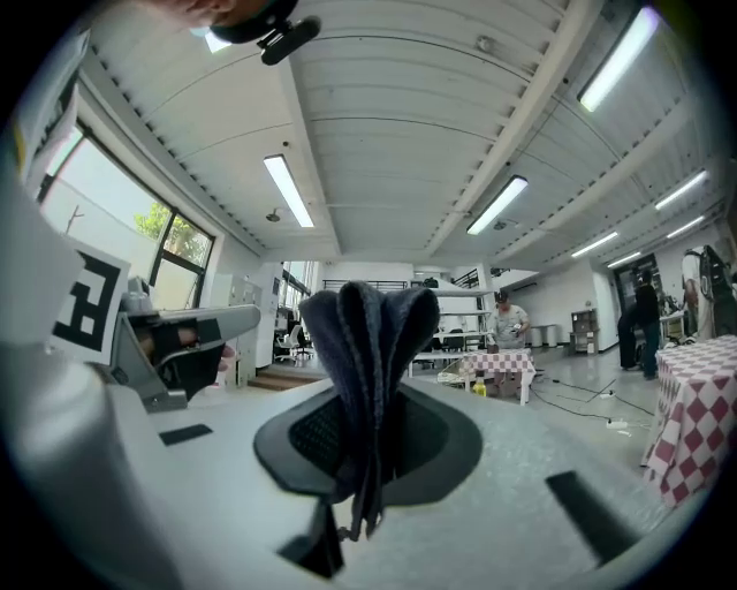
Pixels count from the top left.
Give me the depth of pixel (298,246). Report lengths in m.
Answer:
3.665 m
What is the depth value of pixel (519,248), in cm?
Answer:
300.4 cm
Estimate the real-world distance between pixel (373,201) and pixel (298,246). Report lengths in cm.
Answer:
215.8 cm
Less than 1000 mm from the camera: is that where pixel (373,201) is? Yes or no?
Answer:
no
